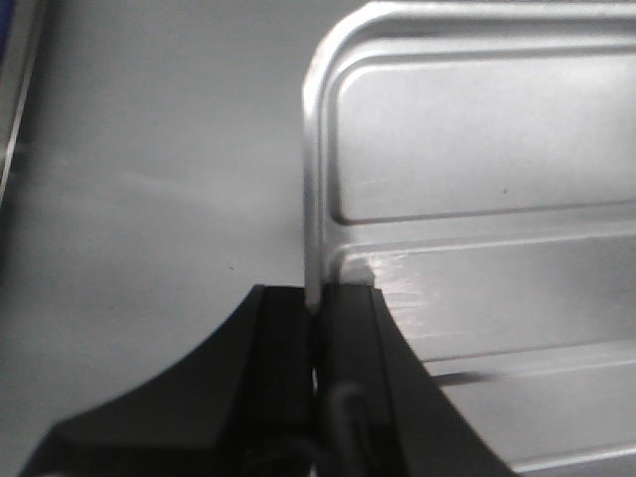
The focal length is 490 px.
Prompt: Distance to point x=462, y=88 exceeds distance to point x=244, y=360 by how much, in centimetres?
Response: 4.8

Prompt: So how far away from us is point x=566, y=369 in this picture, in centimetres?
Response: 16.0

Prompt: What's the straight distance from point x=244, y=360 over to point x=535, y=415, in centimetres?
Response: 12.0

Prompt: Looking at this photo, is point x=519, y=372 or point x=437, y=77 farther from where the picture was taken?
Response: point x=519, y=372

Prompt: Find the distance between point x=535, y=415 and the camera. Answer in centimetres.
Response: 15.9

